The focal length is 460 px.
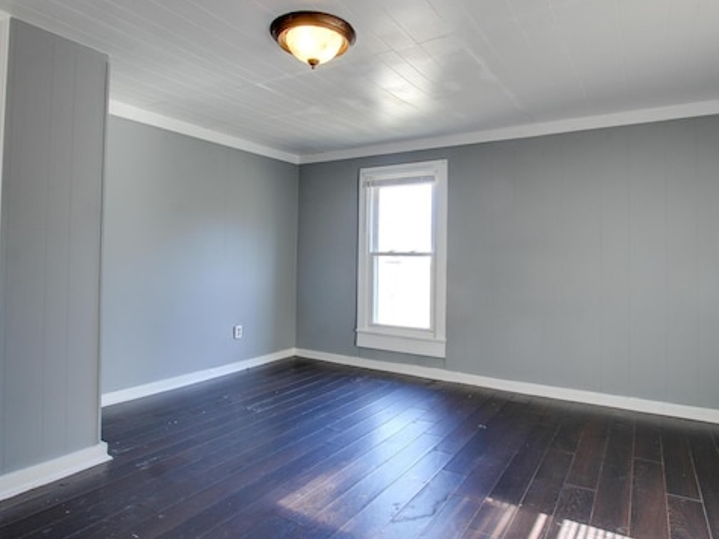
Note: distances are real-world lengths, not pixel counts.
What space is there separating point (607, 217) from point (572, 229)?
0.92ft

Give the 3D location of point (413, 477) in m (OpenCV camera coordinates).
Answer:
(0.30, 1.12, 2.50)

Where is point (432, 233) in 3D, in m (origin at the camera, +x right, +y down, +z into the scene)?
(0.74, -0.36, 4.59)

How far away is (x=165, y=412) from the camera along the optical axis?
350 cm

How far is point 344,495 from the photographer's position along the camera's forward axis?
2.31 m

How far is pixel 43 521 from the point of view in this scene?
210 centimetres

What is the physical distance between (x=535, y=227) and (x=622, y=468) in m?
2.07

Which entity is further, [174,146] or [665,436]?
[174,146]

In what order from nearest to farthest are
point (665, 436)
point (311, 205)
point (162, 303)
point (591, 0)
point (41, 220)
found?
point (591, 0) → point (41, 220) → point (665, 436) → point (162, 303) → point (311, 205)

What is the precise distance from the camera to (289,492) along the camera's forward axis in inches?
92.3

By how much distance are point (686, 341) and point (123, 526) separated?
3808 mm

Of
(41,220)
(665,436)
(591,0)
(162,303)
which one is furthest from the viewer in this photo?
(162,303)

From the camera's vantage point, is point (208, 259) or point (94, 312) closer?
point (94, 312)

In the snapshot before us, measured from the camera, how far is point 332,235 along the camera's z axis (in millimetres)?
5205

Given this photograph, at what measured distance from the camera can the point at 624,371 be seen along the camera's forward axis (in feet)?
11.9

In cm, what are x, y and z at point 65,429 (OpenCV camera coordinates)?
(-160, 87, 257)

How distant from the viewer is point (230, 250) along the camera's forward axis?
4.60 metres

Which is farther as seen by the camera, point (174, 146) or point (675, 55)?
point (174, 146)

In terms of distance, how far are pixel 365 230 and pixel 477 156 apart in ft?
4.64

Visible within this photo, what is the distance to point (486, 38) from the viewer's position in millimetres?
2428

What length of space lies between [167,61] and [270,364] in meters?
3.19

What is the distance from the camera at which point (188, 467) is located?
2.63 metres

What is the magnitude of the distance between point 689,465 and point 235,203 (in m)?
4.15
